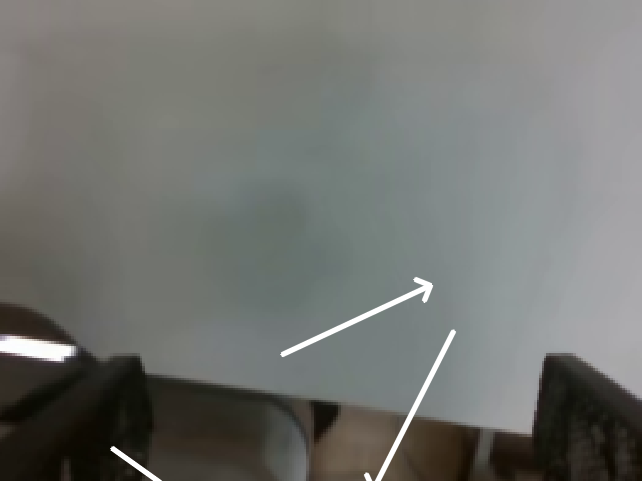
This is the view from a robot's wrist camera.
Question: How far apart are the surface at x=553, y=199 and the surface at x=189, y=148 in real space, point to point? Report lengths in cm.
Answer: 18.3

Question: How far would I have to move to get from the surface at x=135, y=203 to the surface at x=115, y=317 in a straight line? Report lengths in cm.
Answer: 6.0

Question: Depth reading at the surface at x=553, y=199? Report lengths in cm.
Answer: 30.1

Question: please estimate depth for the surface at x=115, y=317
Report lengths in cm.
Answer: 32.0

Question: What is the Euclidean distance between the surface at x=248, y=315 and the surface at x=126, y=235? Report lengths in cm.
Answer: 7.5

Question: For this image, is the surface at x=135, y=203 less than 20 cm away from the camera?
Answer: no

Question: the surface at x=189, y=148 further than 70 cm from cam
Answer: no

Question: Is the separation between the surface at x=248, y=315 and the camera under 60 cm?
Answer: yes

